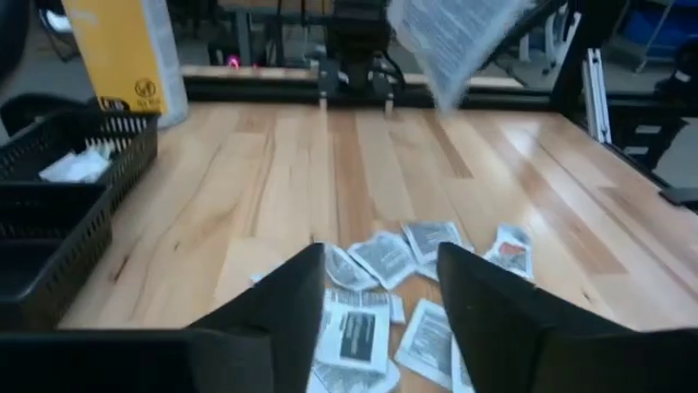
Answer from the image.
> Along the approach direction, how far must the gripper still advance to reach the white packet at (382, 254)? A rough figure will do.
roughly 17 centimeters
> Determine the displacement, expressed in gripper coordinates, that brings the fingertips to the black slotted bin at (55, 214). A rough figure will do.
left 25 centimeters, down 5 centimeters and forward 17 centimeters
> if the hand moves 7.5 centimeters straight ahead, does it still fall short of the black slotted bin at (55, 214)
yes
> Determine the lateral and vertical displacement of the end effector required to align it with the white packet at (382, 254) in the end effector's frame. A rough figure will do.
right 2 centimeters and down 9 centimeters
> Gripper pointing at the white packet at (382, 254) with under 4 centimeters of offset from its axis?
no
